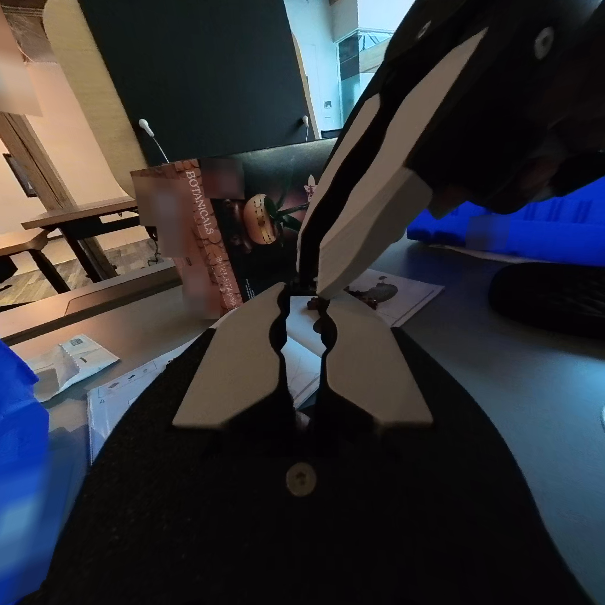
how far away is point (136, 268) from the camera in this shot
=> 2834 mm.
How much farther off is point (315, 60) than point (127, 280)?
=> 3830 mm.
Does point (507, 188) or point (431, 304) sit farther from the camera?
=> Point (431, 304).
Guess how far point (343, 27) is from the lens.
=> 4166 mm.
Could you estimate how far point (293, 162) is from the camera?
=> 326 mm.
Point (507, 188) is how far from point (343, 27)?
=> 6051 mm.
